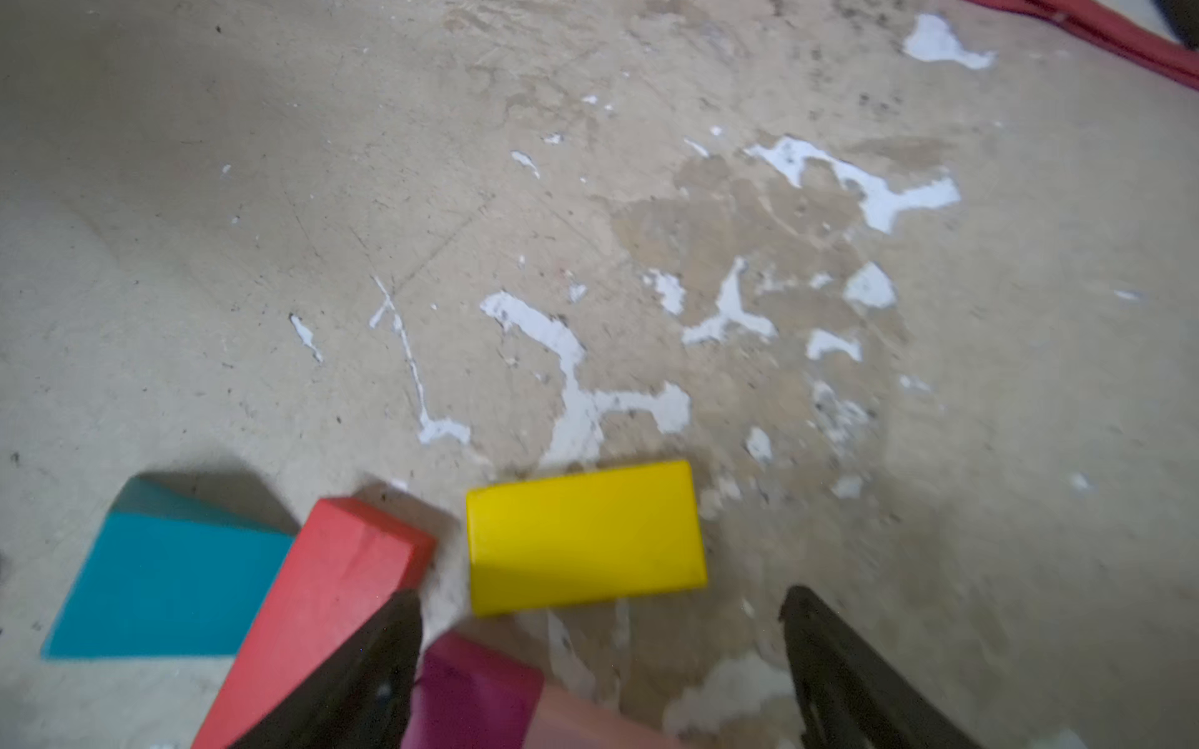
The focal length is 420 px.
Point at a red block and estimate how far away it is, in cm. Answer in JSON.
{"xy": [356, 555], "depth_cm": 10.5}
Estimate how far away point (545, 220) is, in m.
0.141
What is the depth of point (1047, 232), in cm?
13.7
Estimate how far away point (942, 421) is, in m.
0.124
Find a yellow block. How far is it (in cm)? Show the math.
Position in the image: (593, 537)
Edge pixels: (470, 553), (698, 522)
Apparent size = √((698 - 470)² + (553 - 522)²) = 230 px
True size ≈ 5.8 cm
Depth = focal length × true size / apparent size = 420 × 5.8 / 230 = 10.6 cm
